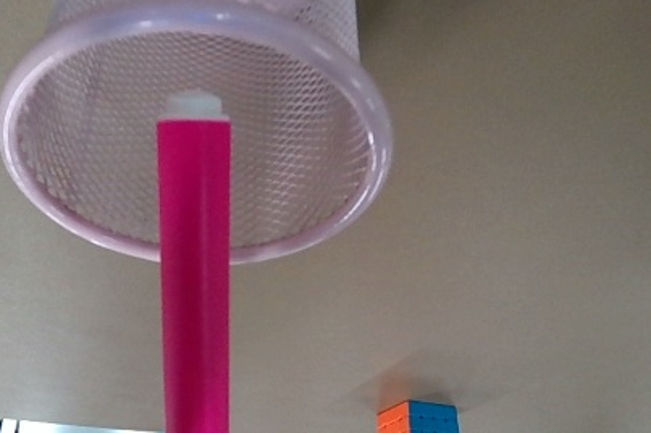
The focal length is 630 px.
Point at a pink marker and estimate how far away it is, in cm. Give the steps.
Location: (197, 364)
Edges: (163, 371), (228, 371)
Apparent span = 228 - 163 = 65 px
Actual span ~ 1.3 cm
Distance from the camera = focal length * actual span / apparent span = 630 * 1.3 / 65 = 12.6 cm
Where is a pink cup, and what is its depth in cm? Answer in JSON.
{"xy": [272, 160], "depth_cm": 18.3}
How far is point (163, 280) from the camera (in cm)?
12.0
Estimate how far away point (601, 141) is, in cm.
27.5
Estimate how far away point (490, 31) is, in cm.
22.4
